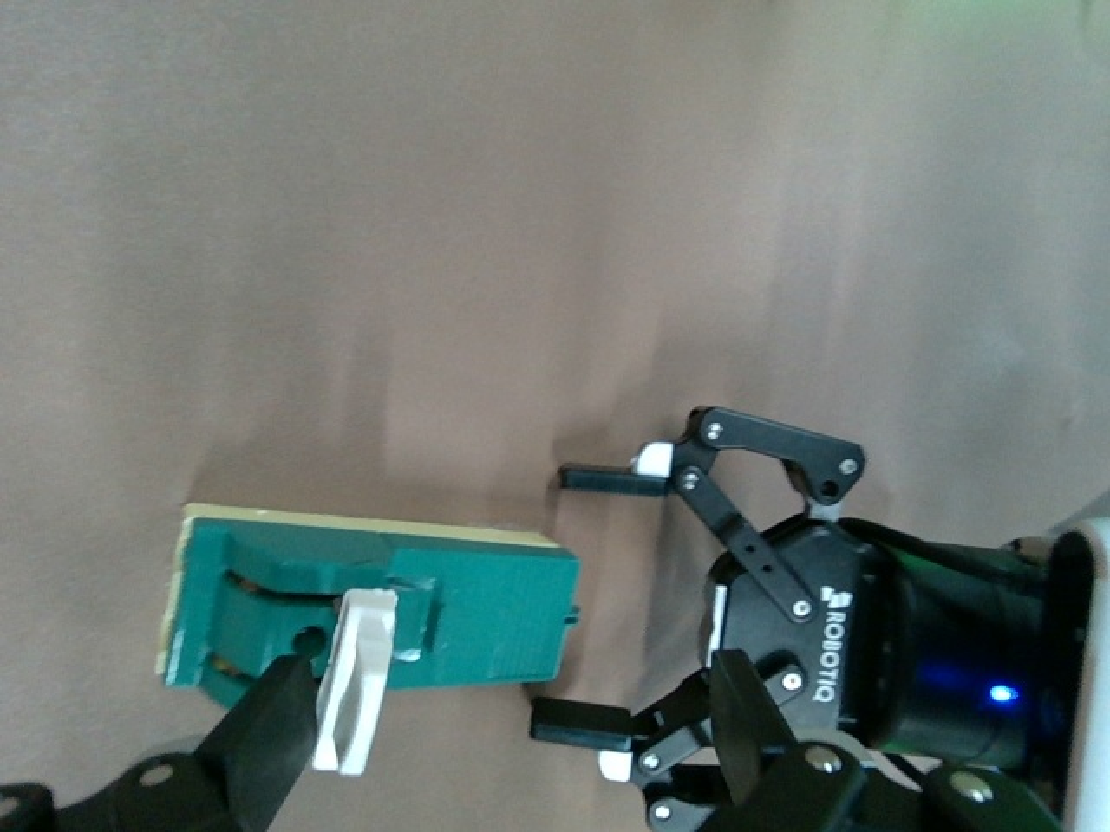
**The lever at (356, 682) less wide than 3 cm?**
Yep

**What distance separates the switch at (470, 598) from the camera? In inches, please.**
8.1 in

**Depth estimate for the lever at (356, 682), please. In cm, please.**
14.7 cm

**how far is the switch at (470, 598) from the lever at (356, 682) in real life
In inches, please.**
2.4 in

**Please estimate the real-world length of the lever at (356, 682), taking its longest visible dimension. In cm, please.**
3.9 cm

